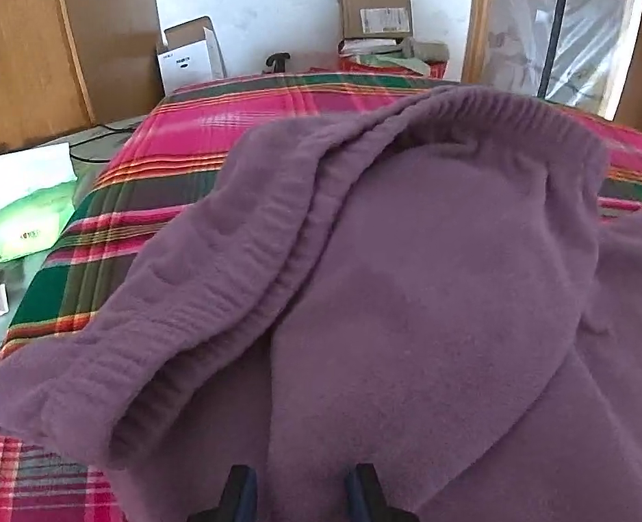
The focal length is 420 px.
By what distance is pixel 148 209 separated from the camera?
241mm

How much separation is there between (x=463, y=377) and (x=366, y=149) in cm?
9.6

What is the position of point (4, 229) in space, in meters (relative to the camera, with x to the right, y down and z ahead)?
(-0.365, -0.062, 0.393)

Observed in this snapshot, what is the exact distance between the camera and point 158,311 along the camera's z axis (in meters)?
0.13

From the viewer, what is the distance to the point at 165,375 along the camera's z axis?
0.399 ft

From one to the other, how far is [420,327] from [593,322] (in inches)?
4.45

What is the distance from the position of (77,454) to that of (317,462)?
68mm

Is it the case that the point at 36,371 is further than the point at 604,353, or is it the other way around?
the point at 604,353

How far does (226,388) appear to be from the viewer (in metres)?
0.13

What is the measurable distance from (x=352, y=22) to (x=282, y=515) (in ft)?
3.97

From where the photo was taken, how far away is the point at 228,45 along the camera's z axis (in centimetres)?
119.7

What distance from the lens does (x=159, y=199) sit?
24.8 cm

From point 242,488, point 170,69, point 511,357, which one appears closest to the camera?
point 242,488

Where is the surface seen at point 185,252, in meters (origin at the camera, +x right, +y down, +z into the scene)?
(-0.052, -0.005, 0.158)

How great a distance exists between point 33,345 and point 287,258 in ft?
0.31

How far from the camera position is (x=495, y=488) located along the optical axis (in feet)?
0.34

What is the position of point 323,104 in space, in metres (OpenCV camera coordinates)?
(0.003, -0.146, 0.371)

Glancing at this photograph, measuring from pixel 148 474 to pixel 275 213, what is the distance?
10.4 centimetres

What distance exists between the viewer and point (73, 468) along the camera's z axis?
124 mm

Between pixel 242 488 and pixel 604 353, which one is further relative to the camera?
pixel 604 353

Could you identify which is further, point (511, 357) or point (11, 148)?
point (11, 148)

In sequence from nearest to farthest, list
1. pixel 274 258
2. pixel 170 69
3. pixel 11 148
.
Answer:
pixel 274 258 < pixel 11 148 < pixel 170 69

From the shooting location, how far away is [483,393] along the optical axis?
109 millimetres
